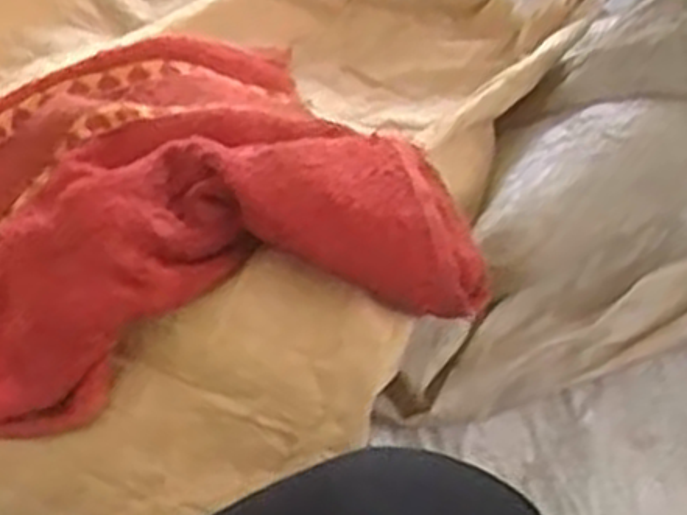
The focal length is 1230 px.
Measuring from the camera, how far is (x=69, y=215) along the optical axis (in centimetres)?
57.0

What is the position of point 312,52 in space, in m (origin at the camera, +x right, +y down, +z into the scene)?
(-0.019, -0.128, 0.765)

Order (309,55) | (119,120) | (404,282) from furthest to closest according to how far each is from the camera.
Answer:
(309,55) → (119,120) → (404,282)

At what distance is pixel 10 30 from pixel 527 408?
50.5cm

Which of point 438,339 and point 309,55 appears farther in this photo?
point 309,55

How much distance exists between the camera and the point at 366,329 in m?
0.55

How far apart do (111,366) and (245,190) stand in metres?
0.11

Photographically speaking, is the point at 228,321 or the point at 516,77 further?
the point at 516,77

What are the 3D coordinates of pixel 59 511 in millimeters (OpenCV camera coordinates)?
(-135, 121, 575)

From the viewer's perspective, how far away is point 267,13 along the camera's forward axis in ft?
2.61

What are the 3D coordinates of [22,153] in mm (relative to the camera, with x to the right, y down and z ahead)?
(-168, -55, 633)

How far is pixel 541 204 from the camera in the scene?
58.8 cm

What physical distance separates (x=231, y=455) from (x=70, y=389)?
0.278 feet

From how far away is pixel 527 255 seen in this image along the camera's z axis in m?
0.60

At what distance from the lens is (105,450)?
1.837 ft

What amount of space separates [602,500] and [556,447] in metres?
0.03

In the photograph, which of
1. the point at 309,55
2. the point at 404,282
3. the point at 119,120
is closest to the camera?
the point at 404,282

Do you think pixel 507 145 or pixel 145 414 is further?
pixel 507 145

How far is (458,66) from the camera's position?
0.75m

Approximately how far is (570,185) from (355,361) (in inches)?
5.33

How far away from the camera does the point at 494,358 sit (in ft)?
1.92

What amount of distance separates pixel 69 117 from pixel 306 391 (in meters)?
0.20

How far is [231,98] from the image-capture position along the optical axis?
2.212 ft
